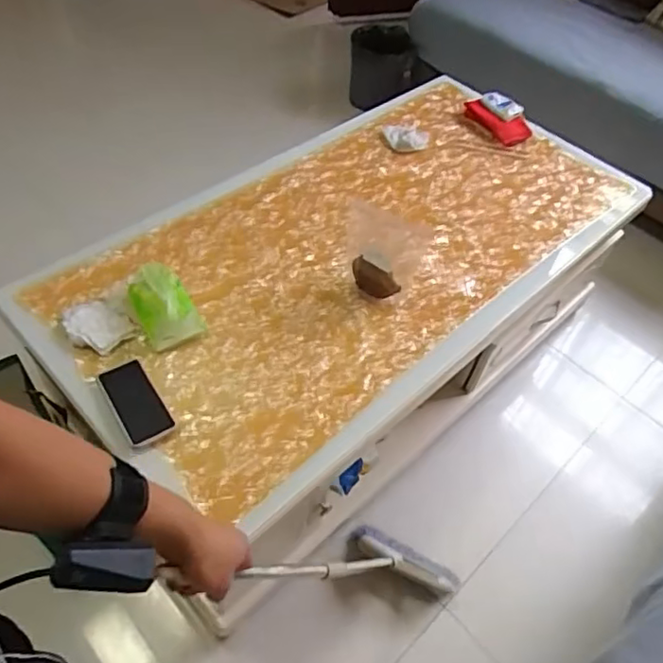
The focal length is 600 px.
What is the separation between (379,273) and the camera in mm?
1165

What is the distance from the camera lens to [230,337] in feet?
3.71

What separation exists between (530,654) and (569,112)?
167.6 centimetres

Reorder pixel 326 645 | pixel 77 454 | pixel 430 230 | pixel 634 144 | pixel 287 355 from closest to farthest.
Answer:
pixel 77 454 → pixel 287 355 → pixel 326 645 → pixel 430 230 → pixel 634 144

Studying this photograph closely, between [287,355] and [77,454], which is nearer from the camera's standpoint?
[77,454]

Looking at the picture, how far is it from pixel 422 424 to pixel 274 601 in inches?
19.97

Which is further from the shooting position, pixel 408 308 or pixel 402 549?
pixel 402 549

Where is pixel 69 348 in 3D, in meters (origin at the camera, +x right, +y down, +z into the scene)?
(-0.463, 0.030, 1.064)

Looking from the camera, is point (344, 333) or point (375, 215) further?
point (375, 215)

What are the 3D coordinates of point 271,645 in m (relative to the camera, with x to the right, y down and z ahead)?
(-0.121, 0.636, 1.235)

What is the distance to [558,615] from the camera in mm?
1246

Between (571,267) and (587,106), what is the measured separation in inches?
36.15

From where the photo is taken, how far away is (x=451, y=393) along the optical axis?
59.66 inches

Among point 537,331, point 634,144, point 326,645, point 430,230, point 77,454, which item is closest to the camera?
point 77,454

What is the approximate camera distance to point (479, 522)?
1377 mm

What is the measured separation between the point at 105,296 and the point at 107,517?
30.13 inches

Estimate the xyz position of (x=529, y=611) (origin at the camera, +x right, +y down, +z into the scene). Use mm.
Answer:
(411, 582, 1272)

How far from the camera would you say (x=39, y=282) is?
1149 millimetres

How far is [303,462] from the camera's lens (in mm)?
994

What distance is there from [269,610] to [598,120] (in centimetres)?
180.4

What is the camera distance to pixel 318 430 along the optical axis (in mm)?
1030

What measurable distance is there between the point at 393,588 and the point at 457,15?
6.369 ft

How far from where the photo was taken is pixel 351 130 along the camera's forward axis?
1577mm
